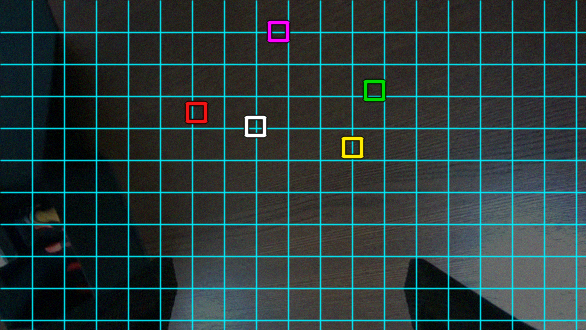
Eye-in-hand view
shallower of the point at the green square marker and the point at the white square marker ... The point at the green square marker
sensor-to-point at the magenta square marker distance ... 28.2 centimeters
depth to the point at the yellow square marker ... 28.9 centimeters
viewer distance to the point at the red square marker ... 32.9 centimeters
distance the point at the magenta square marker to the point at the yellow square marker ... 13.1 centimeters
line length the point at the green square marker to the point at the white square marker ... 12.3 centimeters
